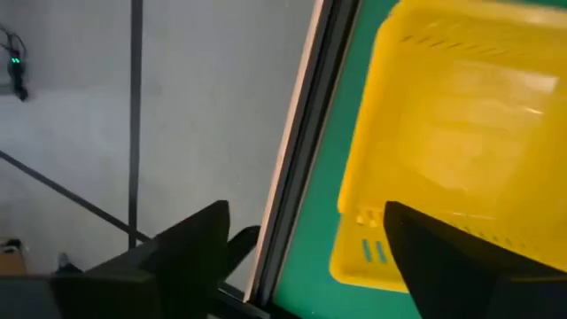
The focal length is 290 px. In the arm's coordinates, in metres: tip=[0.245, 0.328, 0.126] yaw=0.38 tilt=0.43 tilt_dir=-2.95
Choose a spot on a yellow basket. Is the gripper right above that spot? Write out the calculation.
Yellow basket: pixel (459, 145)
Going straight down, the gripper lands at: (364, 151)
Error right in the picture ~ 0.059 m
Error up in the picture ~ 0.009 m
Picture right, in the arm's axes = (cos(yaw), sin(yaw)) = (cos(0.38), sin(0.38)) = (0.929, 0.371)
Picture up, in the arm's axes = (-sin(yaw), cos(yaw)) = (-0.371, 0.929)
Move = error right * picture right + error up * picture up = 0.059 * (0.929, 0.371) + 0.009 * (-0.371, 0.929) = (0.051, 0.030) m
Goal = tip + move = (0.245, 0.328) + (0.051, 0.030) = (0.296, 0.358) m
Length of the move = sqrt(0.051**2 + 0.030**2) = 0.059 m
Lined up (within 0.02 m)? 0.059 >= 0.02, so no
